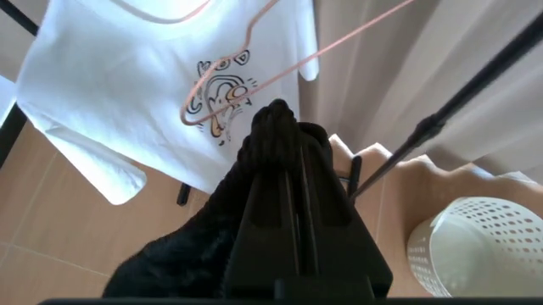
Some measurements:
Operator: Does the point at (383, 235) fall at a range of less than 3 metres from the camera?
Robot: Yes.
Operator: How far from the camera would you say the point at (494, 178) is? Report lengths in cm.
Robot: 118.8
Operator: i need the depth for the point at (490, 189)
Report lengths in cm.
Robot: 117.8
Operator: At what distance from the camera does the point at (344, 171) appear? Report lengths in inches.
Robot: 49.9
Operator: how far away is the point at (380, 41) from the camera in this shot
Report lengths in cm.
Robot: 61.8
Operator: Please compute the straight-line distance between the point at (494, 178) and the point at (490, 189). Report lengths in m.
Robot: 0.052
